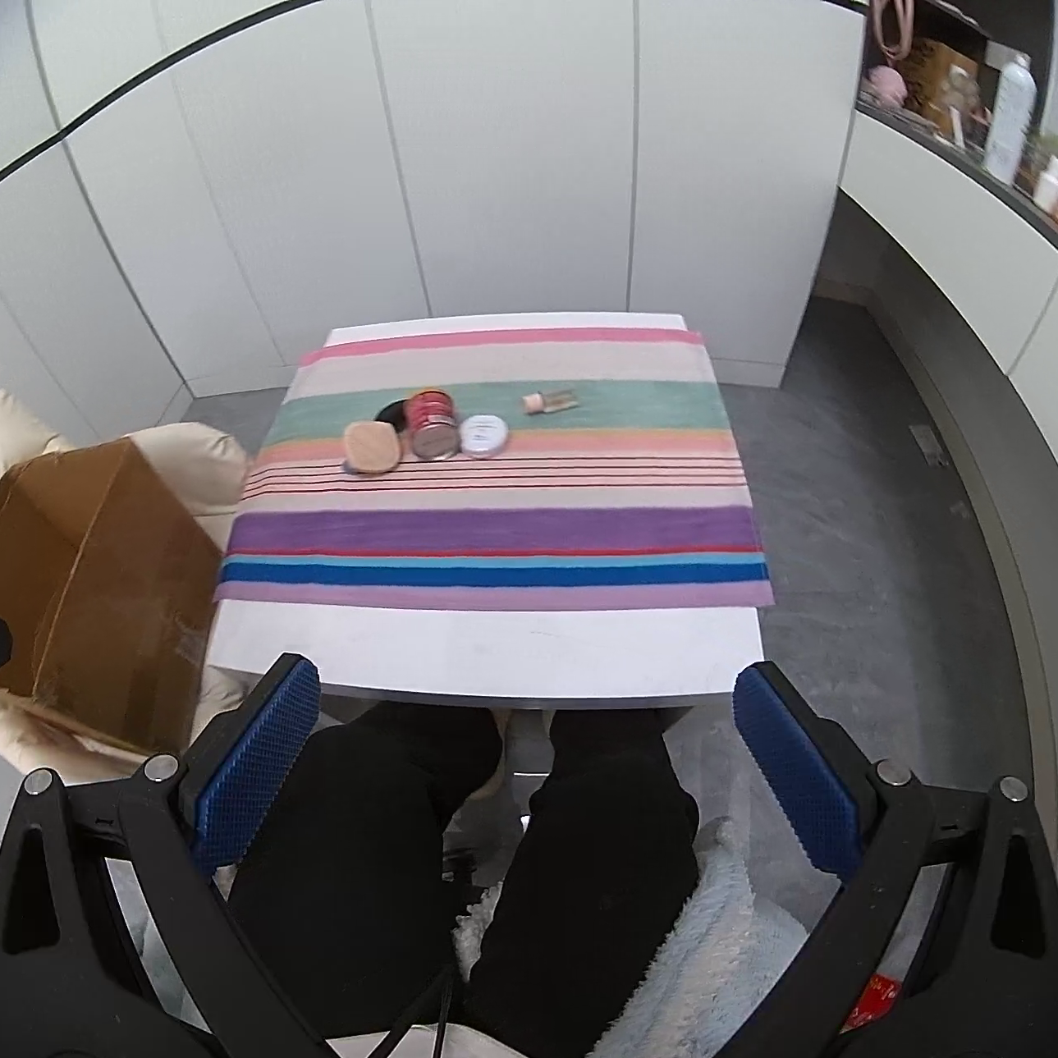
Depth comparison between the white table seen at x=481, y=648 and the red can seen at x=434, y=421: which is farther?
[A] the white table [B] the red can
[B] the red can
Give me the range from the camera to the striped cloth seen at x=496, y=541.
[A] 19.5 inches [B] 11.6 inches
[A] 19.5 inches
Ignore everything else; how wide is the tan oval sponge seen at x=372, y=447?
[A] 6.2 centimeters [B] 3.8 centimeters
[A] 6.2 centimeters
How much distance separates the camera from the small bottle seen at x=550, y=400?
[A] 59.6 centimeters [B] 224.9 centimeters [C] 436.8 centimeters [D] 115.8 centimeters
[A] 59.6 centimeters
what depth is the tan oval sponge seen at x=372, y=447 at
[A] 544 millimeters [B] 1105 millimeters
[A] 544 millimeters
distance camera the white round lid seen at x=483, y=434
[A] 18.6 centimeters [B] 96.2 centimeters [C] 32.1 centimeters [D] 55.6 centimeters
[D] 55.6 centimeters
